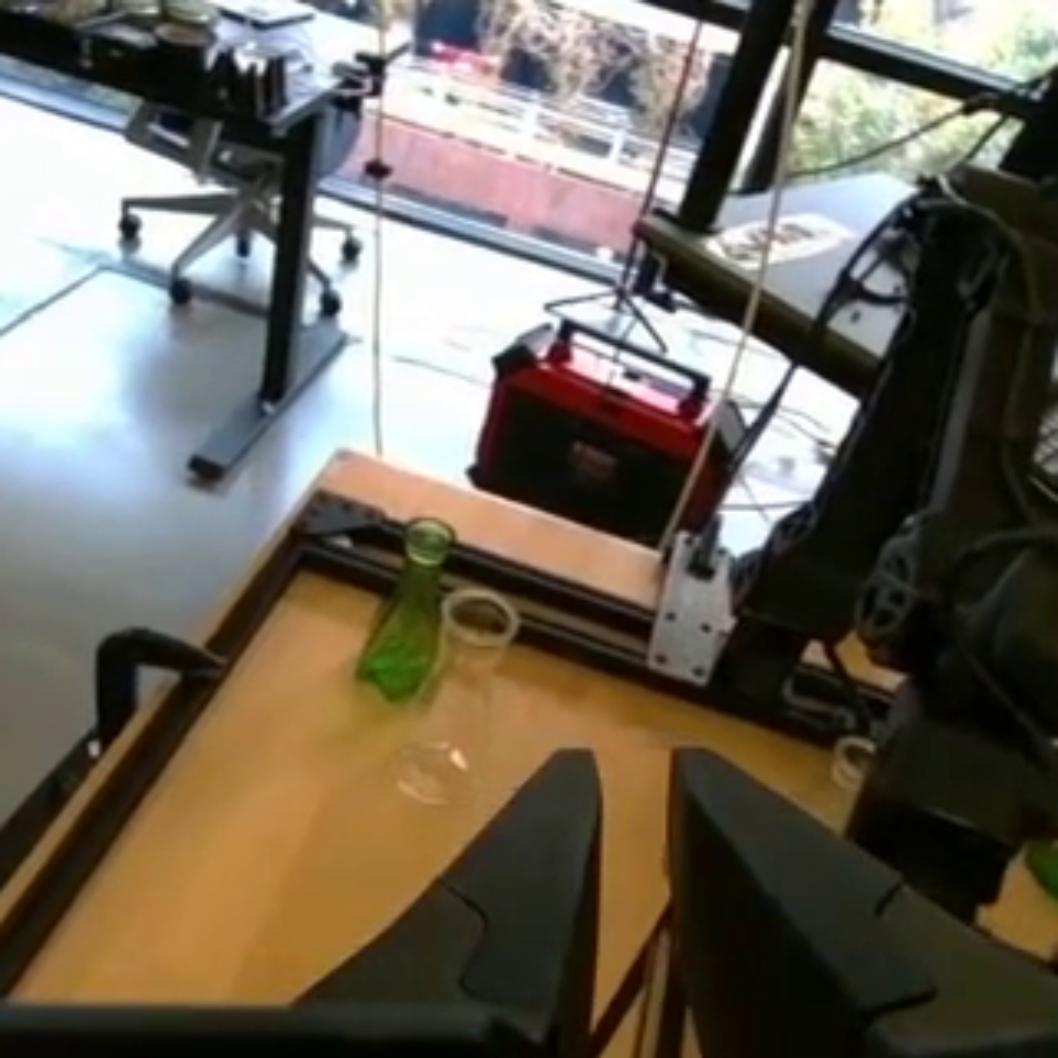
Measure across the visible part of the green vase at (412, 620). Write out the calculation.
True size ≈ 13.2 cm
Opposite edges: (385, 698), (447, 524)
Apparent size = √((447 − 385)² + (698 − 524)²) = 185 px
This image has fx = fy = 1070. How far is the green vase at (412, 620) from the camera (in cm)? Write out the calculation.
Depth = focal length × true size / apparent size = 1070 × 13.2 / 185 = 76.3 cm
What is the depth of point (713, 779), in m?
0.096
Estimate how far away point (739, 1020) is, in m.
0.080
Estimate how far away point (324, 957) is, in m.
0.599
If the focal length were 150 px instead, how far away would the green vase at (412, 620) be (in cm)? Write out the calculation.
Depth = focal length × true size / apparent size = 150 × 13.2 / 185 = 10.7 cm
